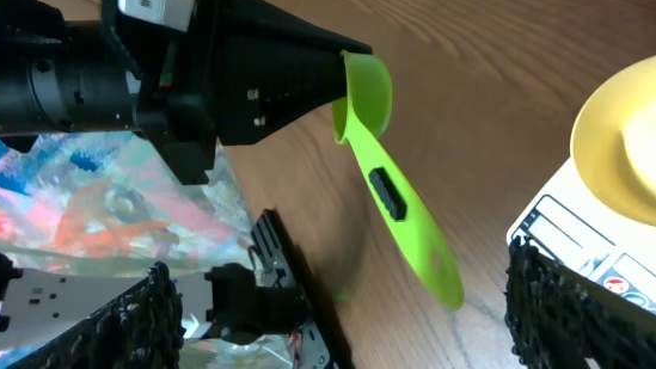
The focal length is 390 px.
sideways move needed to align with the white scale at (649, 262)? 23.3 cm to the right
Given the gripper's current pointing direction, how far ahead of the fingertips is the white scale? around 15.1 cm
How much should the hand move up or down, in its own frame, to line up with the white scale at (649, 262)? 11.8 cm down
